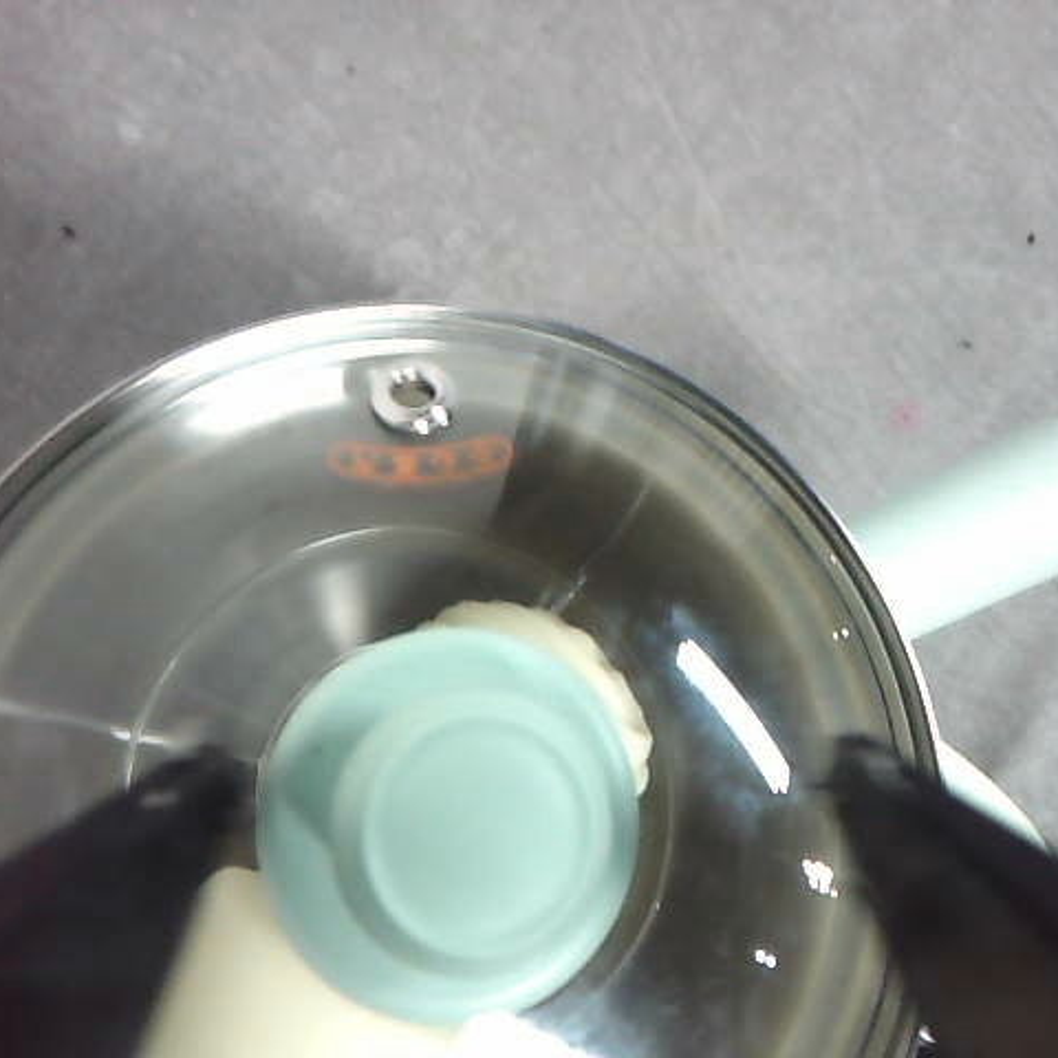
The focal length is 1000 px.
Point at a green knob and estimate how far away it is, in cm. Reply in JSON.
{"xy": [461, 818], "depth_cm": 10.5}
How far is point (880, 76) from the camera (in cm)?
36.5
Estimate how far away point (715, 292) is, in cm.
33.5
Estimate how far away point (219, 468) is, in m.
0.16
